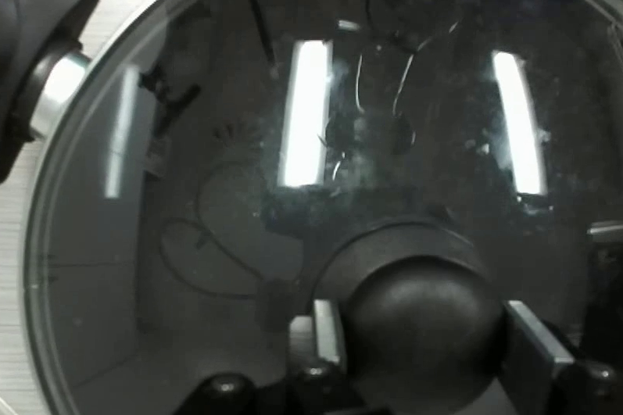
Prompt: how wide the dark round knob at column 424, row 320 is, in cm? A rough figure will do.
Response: 4 centimeters

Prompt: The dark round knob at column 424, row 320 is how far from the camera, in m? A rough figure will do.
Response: 0.15 meters

